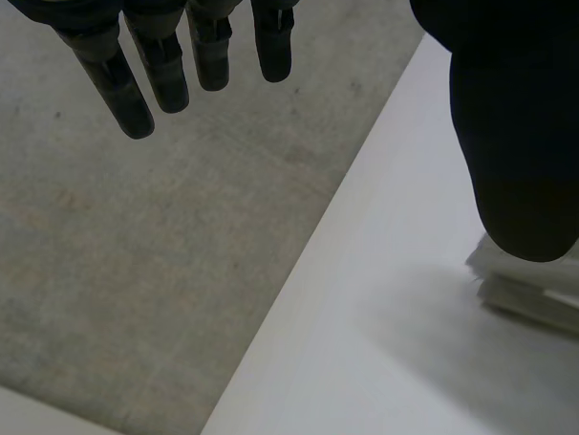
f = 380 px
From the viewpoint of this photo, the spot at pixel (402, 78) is 75 centimeters away.
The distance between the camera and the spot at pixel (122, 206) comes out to 65 centimeters.
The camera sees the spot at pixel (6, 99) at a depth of 60 centimeters.
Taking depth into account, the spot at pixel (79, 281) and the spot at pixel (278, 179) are 39 centimeters apart.
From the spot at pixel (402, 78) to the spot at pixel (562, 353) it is 64 centimeters.
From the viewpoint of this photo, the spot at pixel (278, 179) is 72 centimeters away.
